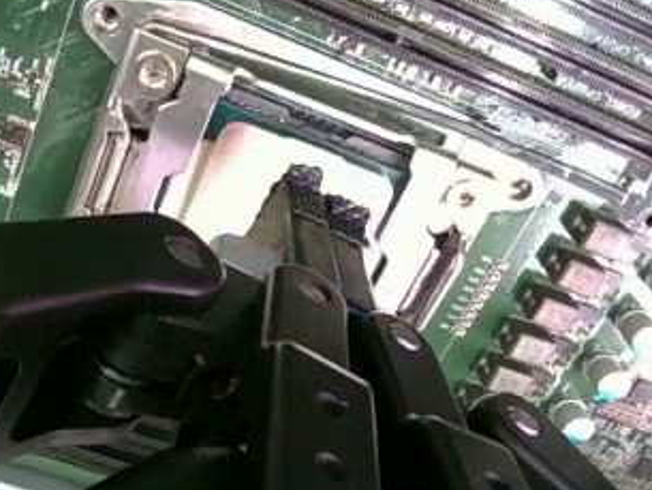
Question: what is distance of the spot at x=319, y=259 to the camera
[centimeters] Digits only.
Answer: 13.9

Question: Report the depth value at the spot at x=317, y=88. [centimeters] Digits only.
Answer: 17.2

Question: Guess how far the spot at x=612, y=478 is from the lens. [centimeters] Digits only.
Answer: 23.3

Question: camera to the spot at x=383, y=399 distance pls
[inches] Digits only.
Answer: 4.4

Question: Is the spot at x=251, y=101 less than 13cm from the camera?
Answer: no

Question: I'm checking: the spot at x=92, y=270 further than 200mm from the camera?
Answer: no

